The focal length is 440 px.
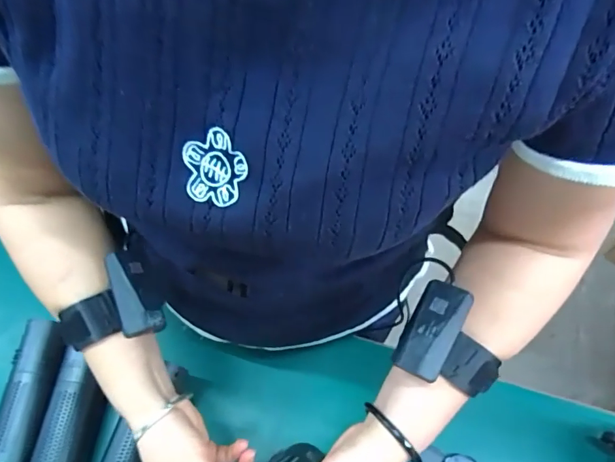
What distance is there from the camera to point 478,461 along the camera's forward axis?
47.2cm

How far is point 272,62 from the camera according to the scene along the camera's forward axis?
19.9cm

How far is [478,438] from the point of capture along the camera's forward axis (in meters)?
0.483

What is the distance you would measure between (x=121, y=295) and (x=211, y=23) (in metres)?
0.220

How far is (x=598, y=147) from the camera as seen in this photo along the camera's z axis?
23.2 cm

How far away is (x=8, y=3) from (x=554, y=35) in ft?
0.723

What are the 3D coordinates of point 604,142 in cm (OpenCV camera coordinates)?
(14.1, -4.0, 22.9)

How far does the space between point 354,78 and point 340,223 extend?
0.064m

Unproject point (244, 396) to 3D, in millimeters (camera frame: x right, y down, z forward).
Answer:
(-79, 206, 516)

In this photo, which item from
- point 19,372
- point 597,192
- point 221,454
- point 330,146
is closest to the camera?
point 330,146

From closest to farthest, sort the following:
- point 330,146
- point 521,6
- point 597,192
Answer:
point 521,6, point 330,146, point 597,192

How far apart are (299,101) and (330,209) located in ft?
0.163

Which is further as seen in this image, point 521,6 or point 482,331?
point 482,331

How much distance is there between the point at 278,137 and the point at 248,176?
2.4 centimetres

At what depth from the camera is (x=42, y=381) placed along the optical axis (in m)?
0.467

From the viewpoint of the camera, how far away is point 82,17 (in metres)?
0.196

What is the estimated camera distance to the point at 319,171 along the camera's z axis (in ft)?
0.671

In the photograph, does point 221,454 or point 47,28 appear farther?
point 221,454

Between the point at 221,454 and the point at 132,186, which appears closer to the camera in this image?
the point at 132,186

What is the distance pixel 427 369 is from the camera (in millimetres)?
299

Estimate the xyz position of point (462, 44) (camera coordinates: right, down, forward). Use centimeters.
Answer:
(5.7, -6.8, 18.0)

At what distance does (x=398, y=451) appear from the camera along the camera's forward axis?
1.036 feet

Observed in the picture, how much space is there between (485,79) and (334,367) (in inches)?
16.48
